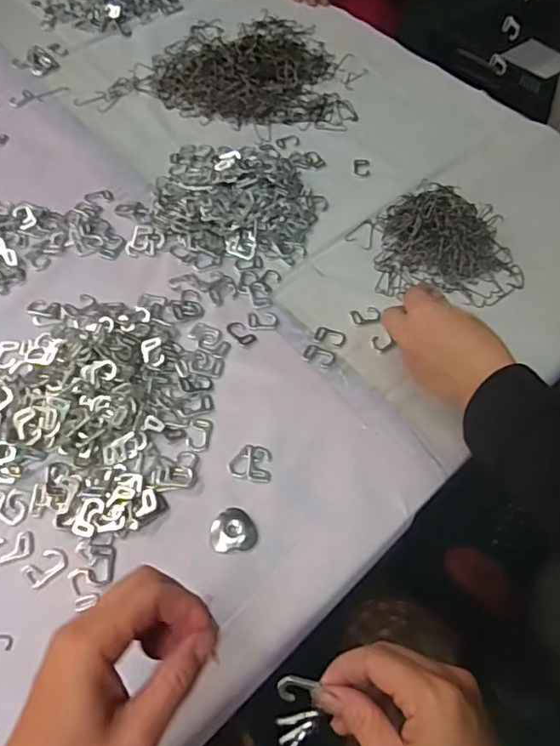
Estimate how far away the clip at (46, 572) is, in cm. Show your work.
Opposite edges: (28, 581), (64, 551)
Actual size ≈ 3.6 cm
Size in pixels = √((64 - 28)² + (581 - 551)²) = 47 px
Focal length ≈ 550 px
Distance = focal length × actual size / size in pixels = 550 × 3.6 / 47 = 42.1 cm
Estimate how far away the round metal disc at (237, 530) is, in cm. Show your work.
Opposite edges: (209, 532), (258, 532)
Actual size ≈ 3.9 cm
Size in pixels = 258 - 209 = 49 px
Distance = focal length × actual size / size in pixels = 550 × 3.9 / 49 = 43.8 cm
